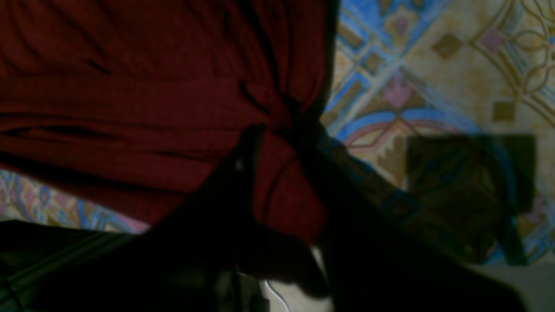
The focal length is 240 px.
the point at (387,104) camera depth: 93 mm
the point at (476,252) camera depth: 89 mm
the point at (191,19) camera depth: 99 mm
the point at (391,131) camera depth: 95 mm
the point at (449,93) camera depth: 88 mm
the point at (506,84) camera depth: 83 mm
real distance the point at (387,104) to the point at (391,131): 11 mm
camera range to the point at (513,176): 88 mm
